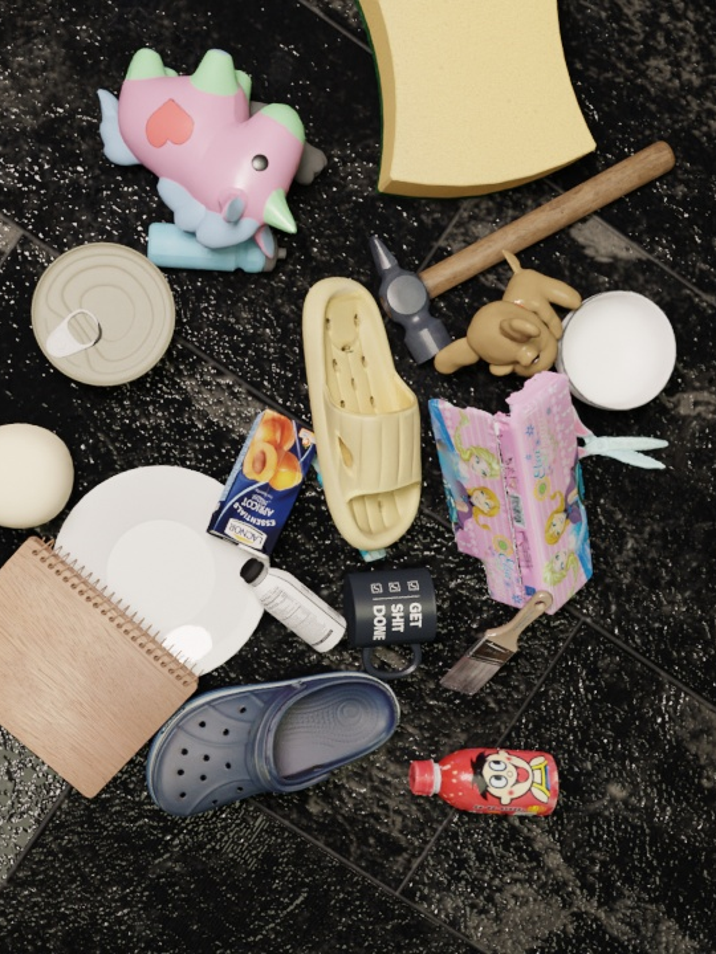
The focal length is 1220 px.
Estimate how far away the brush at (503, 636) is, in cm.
116.9
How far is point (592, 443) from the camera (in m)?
1.195
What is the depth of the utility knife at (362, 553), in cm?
118.4
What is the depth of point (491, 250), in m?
1.158
